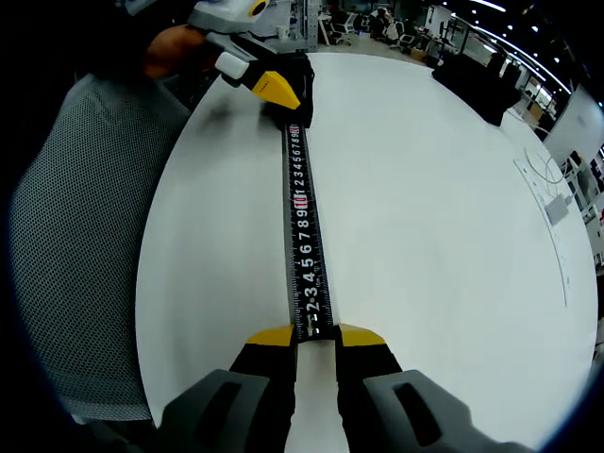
The blade @ 299,226 has a depth from the camera of 145 millimeters.
Pixel 343,167 has a depth from the camera of 184 millimeters.
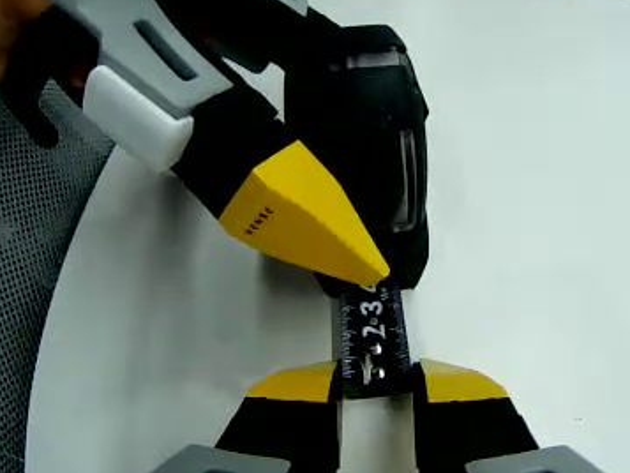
The case @ 380,145 has a depth from the camera of 100 millimeters.
Pixel 152,200 has a depth from the camera of 203 millimeters.
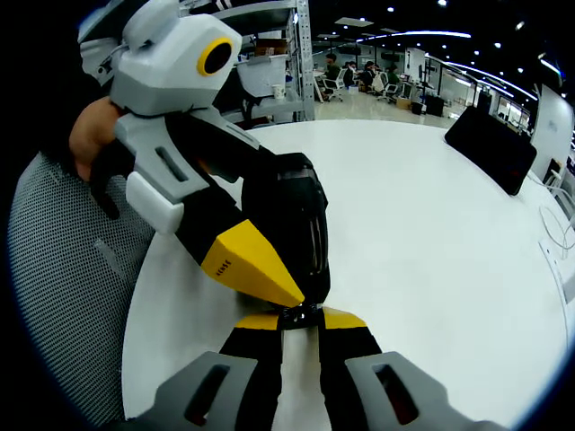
The blade @ 301,312 has a depth from the camera of 112 millimeters.
The case @ 292,216 has a depth from the camera of 88 millimeters.
